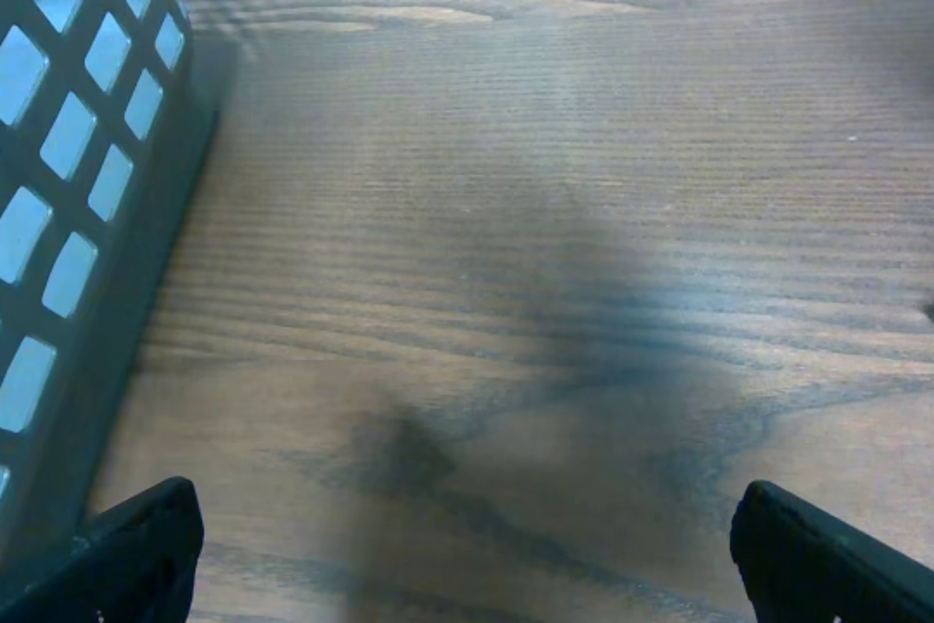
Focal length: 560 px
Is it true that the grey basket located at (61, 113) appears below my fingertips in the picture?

no

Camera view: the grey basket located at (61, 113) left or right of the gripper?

left

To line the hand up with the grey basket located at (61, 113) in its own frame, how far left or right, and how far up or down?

left: 11.7 cm, then up: 5.3 cm

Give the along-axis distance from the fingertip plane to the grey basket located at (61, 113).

approx. 10.1 cm

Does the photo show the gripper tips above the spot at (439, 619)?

yes

